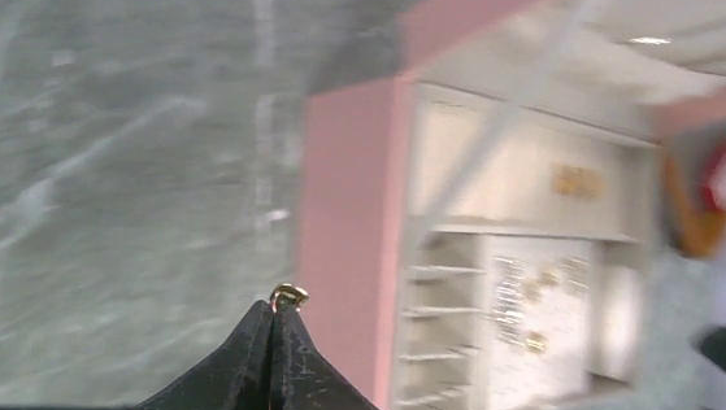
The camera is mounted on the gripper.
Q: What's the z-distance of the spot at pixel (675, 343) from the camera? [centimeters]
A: 63.7 centimeters
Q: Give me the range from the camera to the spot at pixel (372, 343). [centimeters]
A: 25.3 centimeters
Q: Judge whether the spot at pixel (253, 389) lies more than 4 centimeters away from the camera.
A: Yes
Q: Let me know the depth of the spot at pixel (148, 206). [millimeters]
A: 256 millimeters
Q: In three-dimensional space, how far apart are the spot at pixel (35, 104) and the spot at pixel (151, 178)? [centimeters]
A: 5.8 centimeters
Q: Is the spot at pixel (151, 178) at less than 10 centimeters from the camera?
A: No
